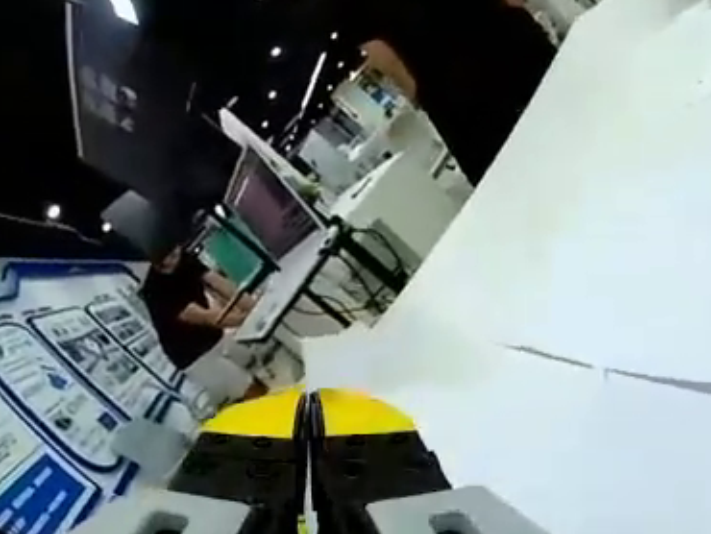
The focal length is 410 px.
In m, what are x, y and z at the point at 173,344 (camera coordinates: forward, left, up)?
(2.100, 1.006, -0.467)

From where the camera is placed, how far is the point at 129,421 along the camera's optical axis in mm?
2222

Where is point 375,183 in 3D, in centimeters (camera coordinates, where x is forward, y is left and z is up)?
(199.7, -10.4, 41.6)

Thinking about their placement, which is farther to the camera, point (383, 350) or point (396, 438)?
point (383, 350)

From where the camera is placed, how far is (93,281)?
3774mm

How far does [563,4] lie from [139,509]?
3.621 m

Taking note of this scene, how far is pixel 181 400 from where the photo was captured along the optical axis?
3.181m

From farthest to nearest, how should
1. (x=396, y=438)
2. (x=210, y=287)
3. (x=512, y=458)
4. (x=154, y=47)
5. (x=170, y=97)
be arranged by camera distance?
1. (x=210, y=287)
2. (x=170, y=97)
3. (x=154, y=47)
4. (x=512, y=458)
5. (x=396, y=438)

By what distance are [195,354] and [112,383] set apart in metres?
0.972

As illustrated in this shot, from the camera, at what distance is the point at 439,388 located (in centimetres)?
39.9

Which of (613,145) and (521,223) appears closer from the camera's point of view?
(613,145)

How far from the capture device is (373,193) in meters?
1.992

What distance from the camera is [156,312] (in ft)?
6.706

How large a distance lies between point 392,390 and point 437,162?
252.7 centimetres

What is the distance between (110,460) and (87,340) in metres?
1.329

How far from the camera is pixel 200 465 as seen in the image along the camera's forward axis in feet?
0.231

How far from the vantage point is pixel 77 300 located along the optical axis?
3.094 metres

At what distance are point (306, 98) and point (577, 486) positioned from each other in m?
4.821

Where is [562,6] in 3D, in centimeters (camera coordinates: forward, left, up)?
(243.4, -174.6, 197.1)

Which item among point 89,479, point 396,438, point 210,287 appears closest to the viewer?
point 396,438

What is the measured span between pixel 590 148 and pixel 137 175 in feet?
3.404

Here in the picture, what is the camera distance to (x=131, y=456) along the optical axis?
1.879 m

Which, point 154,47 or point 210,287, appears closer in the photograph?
point 154,47
